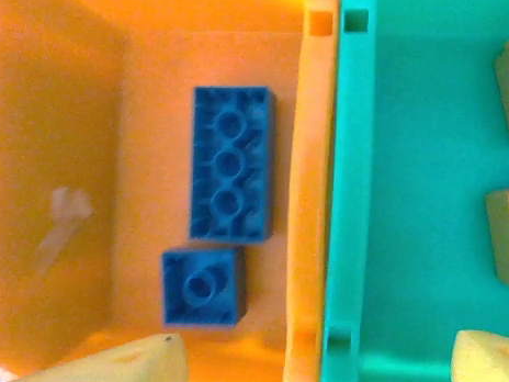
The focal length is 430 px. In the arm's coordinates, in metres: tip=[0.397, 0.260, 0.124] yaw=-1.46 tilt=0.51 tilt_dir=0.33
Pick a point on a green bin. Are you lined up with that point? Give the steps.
Green bin: at (414, 147)
Going straight down, the gripper lands at: (329, 321)
Gap right in the image ~ 0.032 m
Gap up in the image ~ 0.058 m
Image right, in the arm's axes = (cos(yaw), sin(yaw)) = (cos(-1.46), sin(-1.46)) = (0.111, -0.994)
Image up, in the arm's axes = (-sin(yaw), cos(yaw)) = (0.994, 0.111)
Move = gap right * image right + gap up * image up = 0.032 * (0.111, -0.994) + 0.058 * (0.994, 0.111) = (0.061, -0.025) m
New position = tip + move = (0.397, 0.260) + (0.061, -0.025) = (0.458, 0.235) m
Distance to move = sqrt(0.061**2 + (-0.025)**2) = 0.066 m
Lined up (within 0.02 m)? 0.066 >= 0.02, so no
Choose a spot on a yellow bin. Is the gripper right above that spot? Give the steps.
Yellow bin: at (63, 93)
Going straight down, the gripper lands at: (329, 321)
Gap right in the image ~ -0.104 m
Gap up in the image ~ 0.076 m
Image right, in the arm's axes = (cos(yaw), sin(yaw)) = (cos(-1.46), sin(-1.46)) = (0.111, -0.994)
Image up, in the arm's axes = (-sin(yaw), cos(yaw)) = (0.994, 0.111)
Move = gap right * image right + gap up * image up = -0.104 * (0.111, -0.994) + 0.076 * (0.994, 0.111) = (0.064, 0.112) m
New position = tip + move = (0.397, 0.260) + (0.064, 0.112) = (0.461, 0.372) m
Distance to move = sqrt(0.064**2 + 0.112**2) = 0.129 m
Lined up (within 0.02 m)? 0.129 >= 0.02, so no
